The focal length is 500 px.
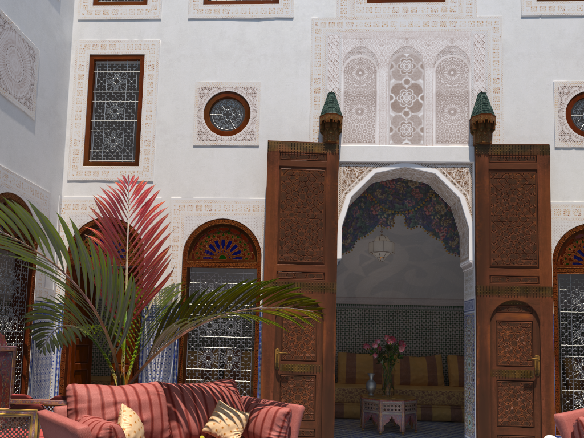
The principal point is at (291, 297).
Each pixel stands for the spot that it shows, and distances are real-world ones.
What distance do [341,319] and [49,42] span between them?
413cm

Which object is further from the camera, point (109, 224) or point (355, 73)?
point (355, 73)

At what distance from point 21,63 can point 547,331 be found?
434cm

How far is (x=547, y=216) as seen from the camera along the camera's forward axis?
3.89 meters

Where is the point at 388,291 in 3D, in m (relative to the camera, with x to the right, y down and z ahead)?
(1.21, -0.09, 6.27)

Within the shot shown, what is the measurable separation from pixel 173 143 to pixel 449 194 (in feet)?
7.61

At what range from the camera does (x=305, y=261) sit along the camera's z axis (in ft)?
12.9

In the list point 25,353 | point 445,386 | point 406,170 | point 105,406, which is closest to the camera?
point 105,406

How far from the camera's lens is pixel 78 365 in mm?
4181

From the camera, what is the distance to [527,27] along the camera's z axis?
13.5 ft

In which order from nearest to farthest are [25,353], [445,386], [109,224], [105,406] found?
[105,406]
[109,224]
[25,353]
[445,386]

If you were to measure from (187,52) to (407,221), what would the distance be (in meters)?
2.35

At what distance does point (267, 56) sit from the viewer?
4185 millimetres

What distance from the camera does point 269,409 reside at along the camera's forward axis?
9.71 ft

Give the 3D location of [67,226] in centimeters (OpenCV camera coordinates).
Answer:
(-121, -38, 268)

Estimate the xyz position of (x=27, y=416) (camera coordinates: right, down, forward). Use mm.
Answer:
(-1526, 680, 2878)

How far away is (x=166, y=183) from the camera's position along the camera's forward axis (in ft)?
13.6

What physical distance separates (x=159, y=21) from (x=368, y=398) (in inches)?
151

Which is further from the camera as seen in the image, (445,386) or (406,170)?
(445,386)

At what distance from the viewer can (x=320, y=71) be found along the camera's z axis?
4145mm

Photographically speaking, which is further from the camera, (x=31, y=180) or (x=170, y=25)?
(x=170, y=25)

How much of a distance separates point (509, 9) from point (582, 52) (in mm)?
684

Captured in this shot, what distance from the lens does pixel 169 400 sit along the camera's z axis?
297 cm
